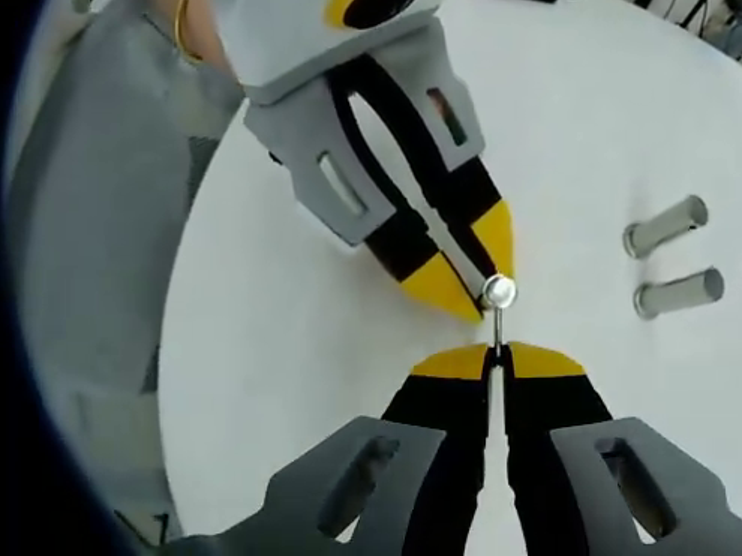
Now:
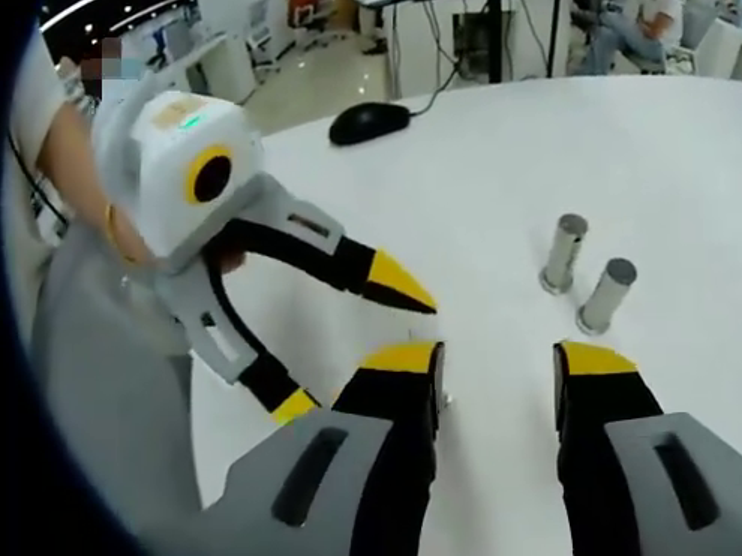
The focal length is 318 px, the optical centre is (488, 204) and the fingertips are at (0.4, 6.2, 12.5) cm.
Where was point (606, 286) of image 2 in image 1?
[690, 286]
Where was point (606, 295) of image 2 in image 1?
[683, 294]
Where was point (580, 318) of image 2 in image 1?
[640, 293]
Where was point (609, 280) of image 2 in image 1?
[699, 285]
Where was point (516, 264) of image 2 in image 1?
[608, 210]
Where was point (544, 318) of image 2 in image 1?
[611, 276]
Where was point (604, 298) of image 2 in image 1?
[679, 295]
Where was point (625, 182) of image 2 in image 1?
[729, 185]
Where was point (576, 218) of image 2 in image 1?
[702, 205]
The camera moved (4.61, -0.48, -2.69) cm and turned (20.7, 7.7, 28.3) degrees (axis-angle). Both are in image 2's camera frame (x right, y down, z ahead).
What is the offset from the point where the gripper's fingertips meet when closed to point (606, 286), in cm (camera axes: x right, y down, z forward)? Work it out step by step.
Match in image 1: (690, 286)
Lens distortion: too large to triangulate
Depth ≈ 17.0 cm
Right of the camera ≈ 6.7 cm
Down from the camera ≈ 4.7 cm
From the fingertips = (right, down, depth) − fingertips = (6.7, 4.7, 17.0) − (0.4, 6.2, 12.5) = (6.3, -1.5, 4.5) cm
Between the fingers? no
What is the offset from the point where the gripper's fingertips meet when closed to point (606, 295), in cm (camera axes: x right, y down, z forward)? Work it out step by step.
Match in image 1: (683, 294)
Lens distortion: too large to triangulate
Depth ≈ 17.3 cm
Right of the camera ≈ 6.9 cm
Down from the camera ≈ 5.4 cm
From the fingertips = (right, down, depth) − fingertips = (6.9, 5.4, 17.3) − (0.4, 6.2, 12.5) = (6.5, -0.8, 4.8) cm
Between the fingers? no
